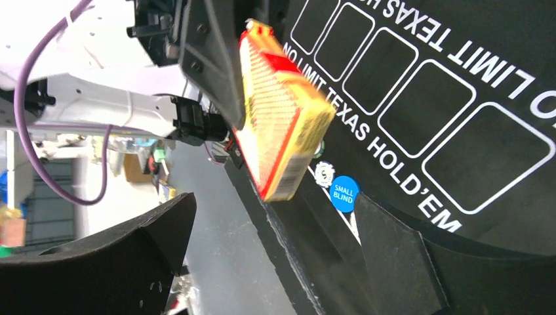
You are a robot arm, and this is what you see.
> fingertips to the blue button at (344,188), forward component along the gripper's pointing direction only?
13.9 cm
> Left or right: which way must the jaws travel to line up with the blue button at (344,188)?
Right
